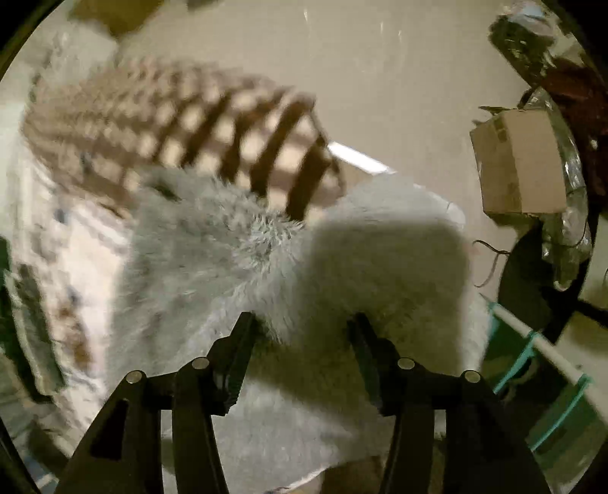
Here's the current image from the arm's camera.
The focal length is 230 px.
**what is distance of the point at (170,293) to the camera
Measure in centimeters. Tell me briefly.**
The estimated depth of the point at (170,293) from the camera is 11.5 centimetres.

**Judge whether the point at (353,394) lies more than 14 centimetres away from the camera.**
no

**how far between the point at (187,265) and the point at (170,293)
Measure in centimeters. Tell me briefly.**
The point at (170,293) lies at a distance from the point at (187,265) of about 2.0 centimetres.

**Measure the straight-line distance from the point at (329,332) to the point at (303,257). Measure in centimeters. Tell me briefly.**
Measured in 3D, the distance from the point at (329,332) to the point at (303,257) is 3.9 centimetres.

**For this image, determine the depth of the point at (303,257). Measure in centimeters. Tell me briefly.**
From where the picture was taken, the point at (303,257) is about 11.4 centimetres away.

